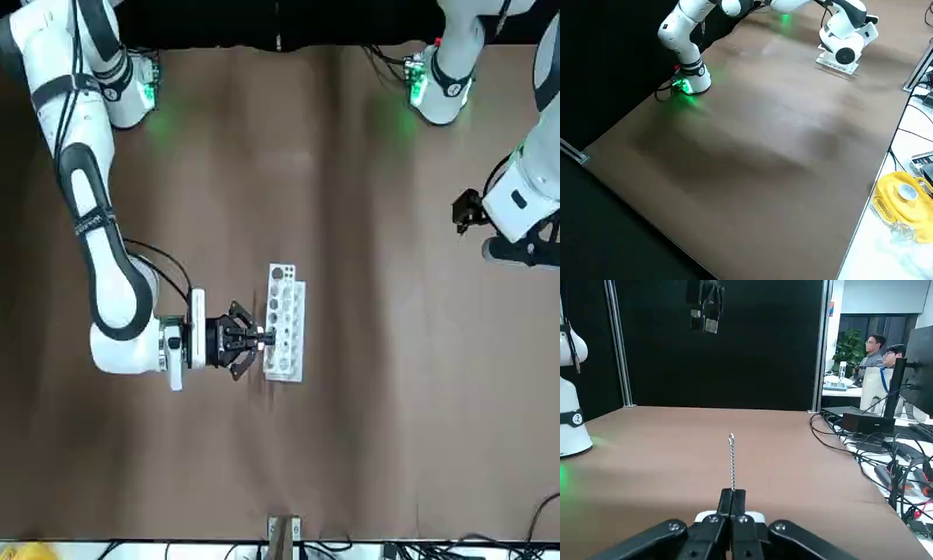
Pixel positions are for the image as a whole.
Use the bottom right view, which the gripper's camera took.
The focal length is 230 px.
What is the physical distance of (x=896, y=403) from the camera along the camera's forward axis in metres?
1.068

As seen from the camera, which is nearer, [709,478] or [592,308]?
[709,478]

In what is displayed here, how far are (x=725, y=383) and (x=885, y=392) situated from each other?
3.151 ft

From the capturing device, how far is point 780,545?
3.84 inches

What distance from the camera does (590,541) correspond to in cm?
42.4

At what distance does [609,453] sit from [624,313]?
918 millimetres

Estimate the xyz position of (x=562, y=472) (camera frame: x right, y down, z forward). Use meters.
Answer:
(-0.540, 0.150, 0.657)

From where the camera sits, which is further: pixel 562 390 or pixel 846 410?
pixel 846 410

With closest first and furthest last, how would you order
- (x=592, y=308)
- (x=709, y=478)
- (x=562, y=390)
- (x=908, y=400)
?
(x=709, y=478) → (x=562, y=390) → (x=908, y=400) → (x=592, y=308)

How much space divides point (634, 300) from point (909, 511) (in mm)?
1539

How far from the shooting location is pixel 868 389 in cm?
145.0

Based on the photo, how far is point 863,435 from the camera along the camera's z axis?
951 mm

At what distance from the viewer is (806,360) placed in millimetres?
1294

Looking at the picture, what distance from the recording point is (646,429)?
1026mm

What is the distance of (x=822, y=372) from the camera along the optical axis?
130.6cm

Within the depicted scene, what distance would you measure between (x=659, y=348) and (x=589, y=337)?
347 millimetres

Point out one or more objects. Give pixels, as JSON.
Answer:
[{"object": "test tube brush", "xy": [731, 462]}]

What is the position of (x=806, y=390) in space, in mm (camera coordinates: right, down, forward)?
(354, -181, 1341)
